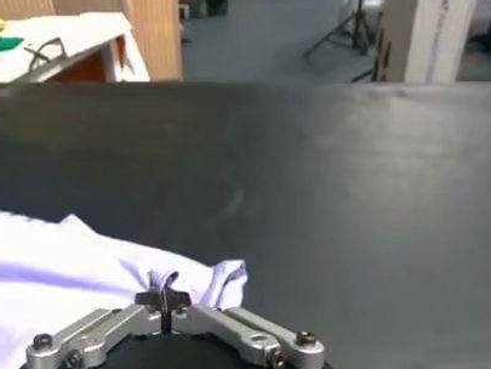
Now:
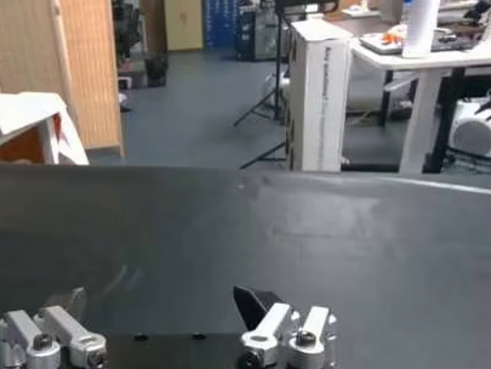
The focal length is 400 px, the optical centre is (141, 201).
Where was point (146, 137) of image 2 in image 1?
[206, 70]
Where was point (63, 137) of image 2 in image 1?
[127, 63]
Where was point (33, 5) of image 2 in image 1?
out of view
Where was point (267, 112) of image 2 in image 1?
[344, 39]
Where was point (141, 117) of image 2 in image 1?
[200, 48]
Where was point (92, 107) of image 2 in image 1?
[151, 34]
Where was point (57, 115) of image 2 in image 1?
[121, 38]
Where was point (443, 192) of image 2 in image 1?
out of view
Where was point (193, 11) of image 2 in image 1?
out of view
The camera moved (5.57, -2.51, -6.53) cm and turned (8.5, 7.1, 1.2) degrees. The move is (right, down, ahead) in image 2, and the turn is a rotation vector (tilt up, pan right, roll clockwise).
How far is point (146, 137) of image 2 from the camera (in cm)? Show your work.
Same point in image 1: (206, 70)
Lens distortion: small
With the camera's turn undone = (206, 70) rotated by (-8.5, -7.1, -1.2) degrees = (152, 134)
Disparity in x = 152 - 146 = 6 px, too small to triangulate
Depth by eye: about 329.0 cm
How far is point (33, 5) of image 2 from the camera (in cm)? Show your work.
Same point in image 1: out of view, so can't triangulate
Depth by eye: about 207.0 cm
